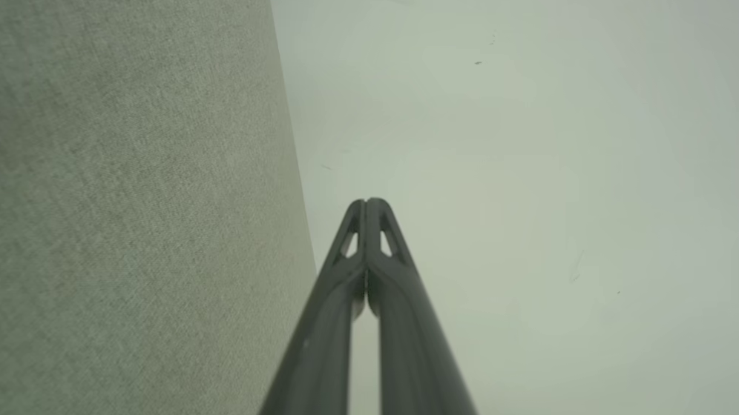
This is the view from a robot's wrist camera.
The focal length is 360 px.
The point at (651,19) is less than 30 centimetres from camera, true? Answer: No.
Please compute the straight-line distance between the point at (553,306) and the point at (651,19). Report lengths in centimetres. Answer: 46.5 centimetres.
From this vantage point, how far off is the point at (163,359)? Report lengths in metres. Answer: 0.212 metres.
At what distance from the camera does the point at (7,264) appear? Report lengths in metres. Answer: 0.124 metres.
